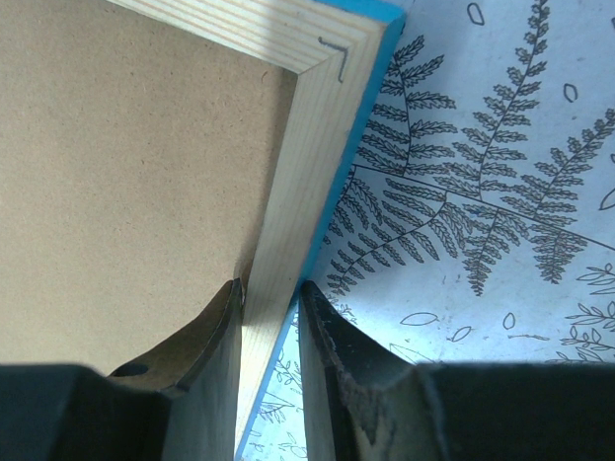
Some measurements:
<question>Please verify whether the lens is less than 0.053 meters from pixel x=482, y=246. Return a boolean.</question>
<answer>false</answer>
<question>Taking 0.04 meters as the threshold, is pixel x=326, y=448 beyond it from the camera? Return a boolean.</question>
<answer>true</answer>
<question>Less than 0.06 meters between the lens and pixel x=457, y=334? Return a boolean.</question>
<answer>false</answer>
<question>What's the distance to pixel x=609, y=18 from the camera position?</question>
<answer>In camera coordinates, pixel x=609, y=18 has a depth of 0.086 meters.</answer>
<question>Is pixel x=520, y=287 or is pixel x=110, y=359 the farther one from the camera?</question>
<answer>Comparing how far pixel x=520, y=287 and pixel x=110, y=359 are from the camera, the farther is pixel x=110, y=359.</answer>
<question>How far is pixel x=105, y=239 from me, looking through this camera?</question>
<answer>The depth of pixel x=105, y=239 is 0.166 meters.</answer>
